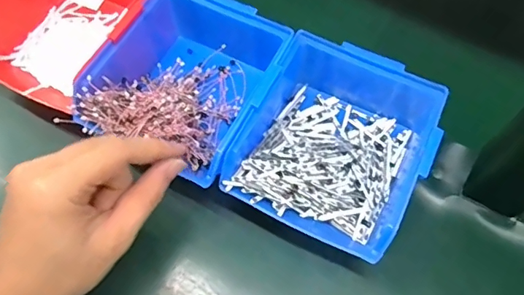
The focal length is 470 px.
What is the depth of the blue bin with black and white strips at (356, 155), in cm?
35.6
